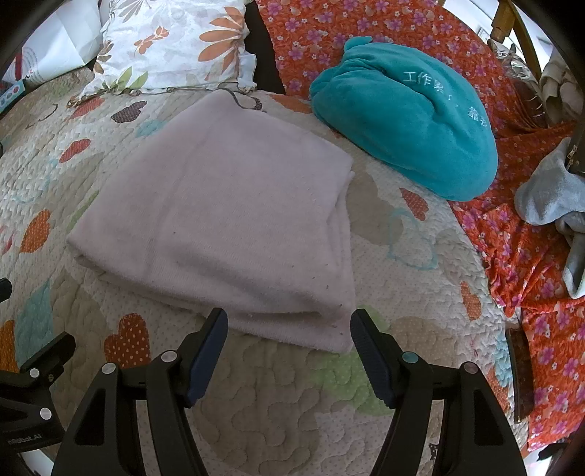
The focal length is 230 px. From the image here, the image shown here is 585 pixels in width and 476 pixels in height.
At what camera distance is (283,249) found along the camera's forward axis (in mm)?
141

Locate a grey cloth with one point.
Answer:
[552, 205]

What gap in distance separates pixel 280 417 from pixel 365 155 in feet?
1.133

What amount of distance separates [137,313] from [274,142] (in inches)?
7.80

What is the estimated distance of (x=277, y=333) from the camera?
0.142 metres

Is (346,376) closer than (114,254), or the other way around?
(114,254)

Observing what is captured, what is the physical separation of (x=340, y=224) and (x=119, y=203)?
0.591 feet

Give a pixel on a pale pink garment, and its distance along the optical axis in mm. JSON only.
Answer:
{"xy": [227, 220], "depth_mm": 143}

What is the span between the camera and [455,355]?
0.174 meters

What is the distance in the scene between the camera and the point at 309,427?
115 mm

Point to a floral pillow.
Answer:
[172, 44]

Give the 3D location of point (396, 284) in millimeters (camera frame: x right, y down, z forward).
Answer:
(108, 34, 208)

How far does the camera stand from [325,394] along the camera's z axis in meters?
0.131

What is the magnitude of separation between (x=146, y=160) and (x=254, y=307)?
145 millimetres

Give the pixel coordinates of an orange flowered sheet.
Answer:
[541,256]

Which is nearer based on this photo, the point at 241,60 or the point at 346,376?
the point at 346,376

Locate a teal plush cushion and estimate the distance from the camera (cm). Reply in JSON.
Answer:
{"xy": [410, 117], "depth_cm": 24.3}

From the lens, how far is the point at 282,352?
0.466 ft

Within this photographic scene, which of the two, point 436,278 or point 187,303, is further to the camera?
point 436,278

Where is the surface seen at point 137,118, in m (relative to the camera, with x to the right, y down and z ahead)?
(-0.244, -0.213, 0.250)

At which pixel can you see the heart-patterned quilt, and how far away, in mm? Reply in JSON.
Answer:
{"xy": [278, 410], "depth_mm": 118}

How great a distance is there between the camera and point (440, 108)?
0.222 meters

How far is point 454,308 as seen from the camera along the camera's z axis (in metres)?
0.210
